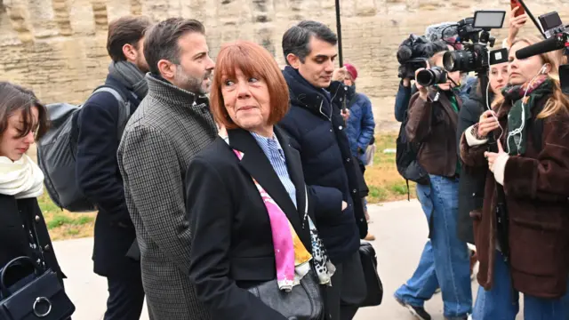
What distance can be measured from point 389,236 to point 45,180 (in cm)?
351

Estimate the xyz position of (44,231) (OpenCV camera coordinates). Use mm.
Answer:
(-1109, 330, 2605)

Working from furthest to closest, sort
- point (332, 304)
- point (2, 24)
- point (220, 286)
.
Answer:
point (2, 24) → point (332, 304) → point (220, 286)

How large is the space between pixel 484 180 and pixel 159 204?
1.91 m

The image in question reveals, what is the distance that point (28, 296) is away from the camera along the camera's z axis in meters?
2.21

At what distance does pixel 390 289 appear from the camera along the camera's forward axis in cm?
456

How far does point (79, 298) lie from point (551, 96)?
394 cm

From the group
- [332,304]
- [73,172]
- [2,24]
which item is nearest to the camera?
[332,304]

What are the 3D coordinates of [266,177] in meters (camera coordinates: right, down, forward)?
(-0.06, 0.06, 1.95)

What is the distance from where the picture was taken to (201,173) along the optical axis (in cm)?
187

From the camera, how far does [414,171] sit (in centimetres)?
403

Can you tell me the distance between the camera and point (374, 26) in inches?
593

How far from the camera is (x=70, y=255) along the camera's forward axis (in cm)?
580

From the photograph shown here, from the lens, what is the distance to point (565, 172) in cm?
269

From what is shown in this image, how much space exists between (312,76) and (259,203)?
46.0 inches

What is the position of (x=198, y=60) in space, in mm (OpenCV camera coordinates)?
(-388, -449, 2559)

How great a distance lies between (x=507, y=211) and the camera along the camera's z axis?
9.71ft

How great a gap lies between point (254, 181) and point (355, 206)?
1.18 meters

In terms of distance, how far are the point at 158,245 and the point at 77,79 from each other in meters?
13.7

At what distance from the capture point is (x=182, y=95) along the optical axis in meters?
2.47

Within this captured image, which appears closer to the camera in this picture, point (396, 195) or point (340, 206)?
point (340, 206)

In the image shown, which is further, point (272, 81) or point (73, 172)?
point (73, 172)

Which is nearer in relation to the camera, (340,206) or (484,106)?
(340,206)
